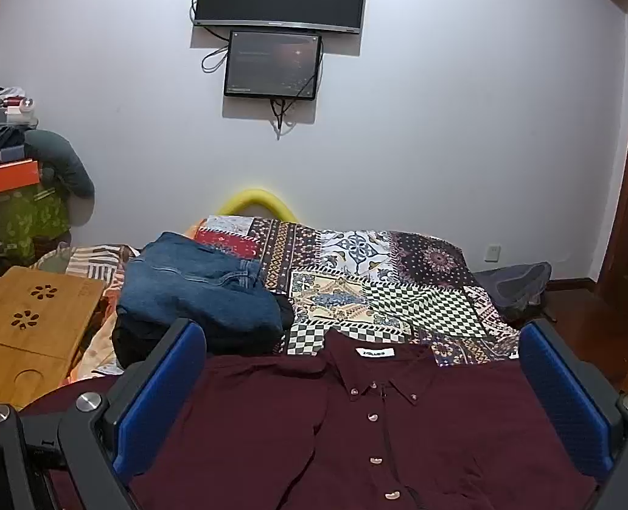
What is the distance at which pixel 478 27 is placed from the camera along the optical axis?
55.70 inches

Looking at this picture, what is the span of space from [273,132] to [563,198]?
1.65m

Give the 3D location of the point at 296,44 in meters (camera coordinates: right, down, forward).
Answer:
(-0.092, -0.857, 1.365)

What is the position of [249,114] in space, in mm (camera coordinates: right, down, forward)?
(-293, -608, 1542)

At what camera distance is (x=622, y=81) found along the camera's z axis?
1518mm

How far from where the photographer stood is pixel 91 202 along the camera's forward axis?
1.64m

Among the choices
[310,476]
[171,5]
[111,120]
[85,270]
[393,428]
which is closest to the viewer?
[310,476]

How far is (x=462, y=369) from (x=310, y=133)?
1.29 m

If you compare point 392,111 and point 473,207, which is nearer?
point 392,111

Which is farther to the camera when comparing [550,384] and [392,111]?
[392,111]

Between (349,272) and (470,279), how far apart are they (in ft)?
1.11

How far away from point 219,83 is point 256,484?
5.115ft

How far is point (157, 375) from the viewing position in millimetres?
92

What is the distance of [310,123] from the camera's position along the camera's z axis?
5.168ft

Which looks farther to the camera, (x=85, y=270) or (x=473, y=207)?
(x=473, y=207)

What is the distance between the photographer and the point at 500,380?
1.592 ft

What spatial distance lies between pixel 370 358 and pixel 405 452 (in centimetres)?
20.0

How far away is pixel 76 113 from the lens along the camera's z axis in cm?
145.9

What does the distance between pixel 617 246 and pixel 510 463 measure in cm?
219.5

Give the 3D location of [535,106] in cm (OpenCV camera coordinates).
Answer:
(114.1, -75.7, 157.9)

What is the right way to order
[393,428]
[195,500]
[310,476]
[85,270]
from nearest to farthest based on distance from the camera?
[195,500] < [310,476] < [393,428] < [85,270]

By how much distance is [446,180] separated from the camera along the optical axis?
5.620 feet

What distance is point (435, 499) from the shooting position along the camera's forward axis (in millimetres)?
257
